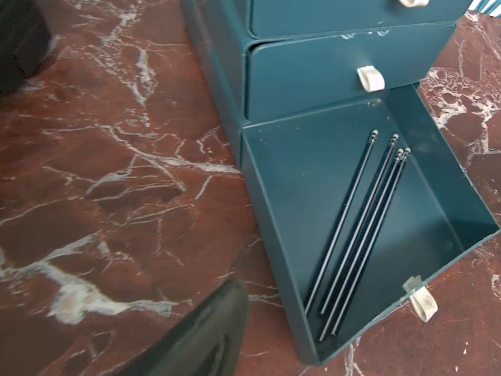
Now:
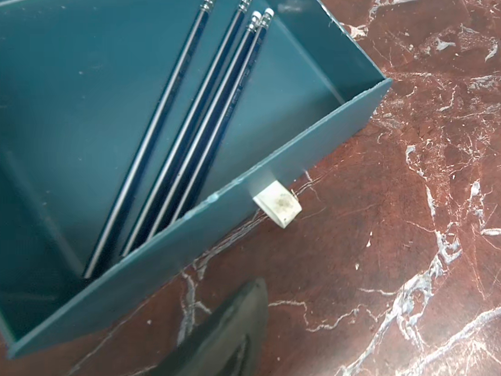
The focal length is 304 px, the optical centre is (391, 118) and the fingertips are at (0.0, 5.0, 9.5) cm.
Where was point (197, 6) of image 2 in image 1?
[367, 139]
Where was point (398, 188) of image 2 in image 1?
[486, 310]
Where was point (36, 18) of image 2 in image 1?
[284, 133]
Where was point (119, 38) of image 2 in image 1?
[324, 155]
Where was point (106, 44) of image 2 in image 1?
[317, 158]
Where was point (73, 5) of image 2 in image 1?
[302, 127]
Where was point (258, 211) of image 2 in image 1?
[405, 304]
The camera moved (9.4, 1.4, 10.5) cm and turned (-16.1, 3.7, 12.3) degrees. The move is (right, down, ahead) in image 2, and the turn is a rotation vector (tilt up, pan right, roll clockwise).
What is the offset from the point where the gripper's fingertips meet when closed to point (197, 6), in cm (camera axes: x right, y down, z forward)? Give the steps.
Same point in image 1: (367, 139)
Lens distortion: small
Without the rotation = (367, 139) rotated by (16.1, -3.7, -12.3) degrees = (342, 60)
Disparity in x = 342 - 197 = 145 px
Pixels from centre = 342 - 391 = -49 px
Depth = (focal length * move right - pixels from centre * move ahead) / disparity = (304 * 9.4 - (-49) * 10.5) / 145 = (2857.6 - (-514.5)) / 145 = 3372.1 / 145 = 23.3 cm
Right of the camera ≈ -14.9 cm
Down from the camera ≈ -8.1 cm
Offset = (right, down, depth) - fingertips = (-14.9, -8.1, 23.3) - (0.0, 5.0, 9.5) = (-14.9, -13.1, 13.8) cm
Between the fingers? no
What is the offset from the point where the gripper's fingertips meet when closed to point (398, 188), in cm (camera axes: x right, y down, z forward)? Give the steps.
Same point in image 1: (486, 310)
Lens distortion: small
Without the rotation = (486, 310) rotated by (16.1, -3.7, -12.3) degrees = (481, 186)
Disparity in x = 481 - 398 = 83 px
Pixels from centre = 481 - 391 = 90 px
Depth = (focal length * move right - pixels from centre * move ahead) / disparity = (304 * 9.4 - 90 * 10.5) / 83 = (2857.6 - 945) / 83 = 1912.6 / 83 = 23.0 cm
Right of the camera ≈ 0.6 cm
Down from the camera ≈ 5.0 cm
Offset = (right, down, depth) - fingertips = (0.6, 5.0, 23.0) - (0.0, 5.0, 9.5) = (0.6, 0.0, 13.5) cm
Between the fingers? no
